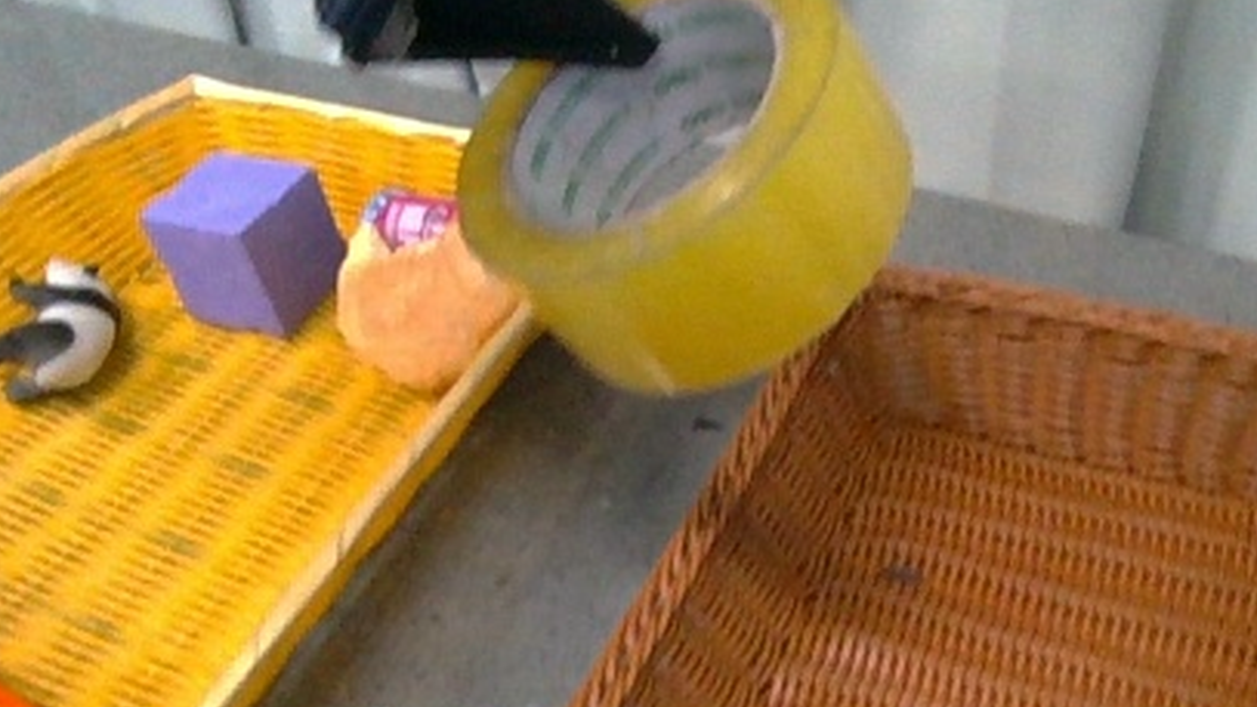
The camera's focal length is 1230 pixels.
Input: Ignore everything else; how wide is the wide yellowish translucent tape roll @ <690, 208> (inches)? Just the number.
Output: 4
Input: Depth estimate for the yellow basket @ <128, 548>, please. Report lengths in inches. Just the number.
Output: 20
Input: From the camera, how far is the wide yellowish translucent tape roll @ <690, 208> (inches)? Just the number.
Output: 12
